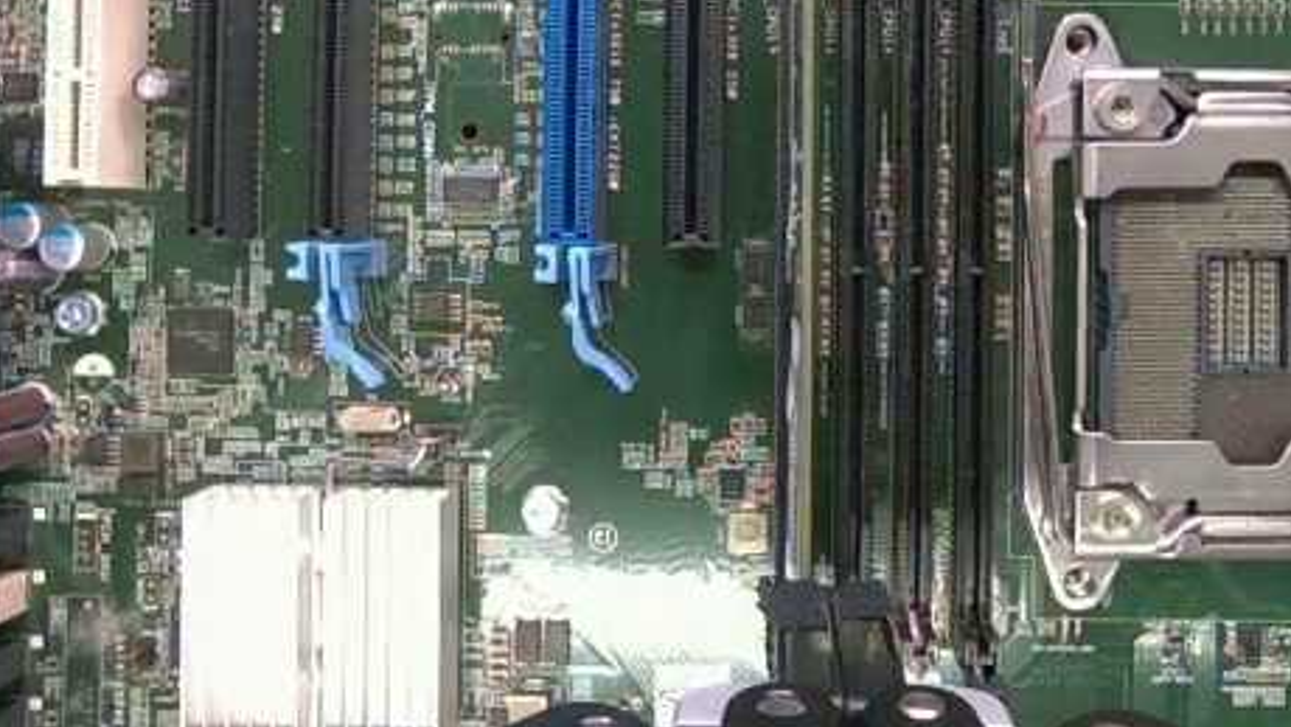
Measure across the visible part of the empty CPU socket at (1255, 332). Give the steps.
True size ≈ 8.4 cm
Edge pixels: (1255, 71), (1255, 554)
Size in the image = 554 - 71 = 483 px
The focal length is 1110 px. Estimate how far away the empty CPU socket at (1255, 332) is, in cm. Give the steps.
Distance from the camera = focal length · true size / size in the image = 1110 · 8.4 / 483 = 19.3 cm
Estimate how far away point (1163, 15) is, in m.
0.197
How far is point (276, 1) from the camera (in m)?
0.198
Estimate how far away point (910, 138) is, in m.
0.195
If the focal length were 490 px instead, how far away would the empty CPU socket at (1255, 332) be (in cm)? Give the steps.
Distance from the camera = focal length · true size / size in the image = 490 · 8.4 / 483 = 8.5 cm
